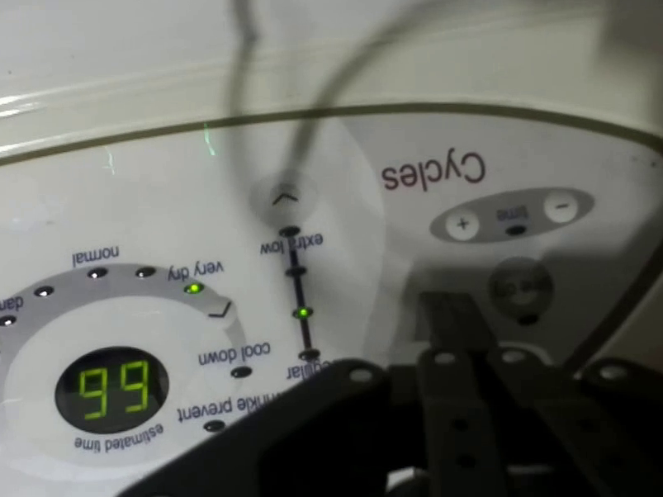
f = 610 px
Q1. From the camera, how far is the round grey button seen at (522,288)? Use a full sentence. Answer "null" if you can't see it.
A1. Seen from the camera, the round grey button seen at (522,288) lies at a depth of 18.3 cm.

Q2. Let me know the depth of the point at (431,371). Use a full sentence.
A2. The point at (431,371) has a depth from the camera of 12.3 cm.

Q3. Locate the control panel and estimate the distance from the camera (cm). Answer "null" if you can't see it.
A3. (356,286), 18.2 cm

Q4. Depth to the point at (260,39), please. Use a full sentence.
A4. Looking through the camera, the point at (260,39) is about 19.8 cm away.

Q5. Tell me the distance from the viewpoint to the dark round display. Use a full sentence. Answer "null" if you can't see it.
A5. Along the camera's viewing axis, the dark round display is 18.1 cm out.

